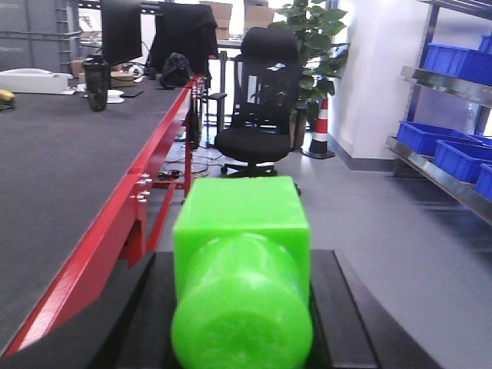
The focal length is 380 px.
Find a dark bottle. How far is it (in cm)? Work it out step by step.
Location: (96, 67)
Opposite edges: (95, 55), (103, 109)
Apparent size = sqrt((103 - 95)^2 + (109 - 55)^2) = 55 px
Real size: about 19.6 cm
Depth = focal length * real size / apparent size = 380 * 19.6 / 55 = 135.4 cm
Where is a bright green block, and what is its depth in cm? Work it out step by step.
Location: (241, 230)
Opposite edges: (175, 272), (308, 272)
Apparent size = 308 - 175 = 133 px
Real size: about 3.2 cm
Depth = focal length * real size / apparent size = 380 * 3.2 / 133 = 9.1 cm
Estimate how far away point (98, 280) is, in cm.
62.6
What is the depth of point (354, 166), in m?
2.993
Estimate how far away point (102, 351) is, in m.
0.073
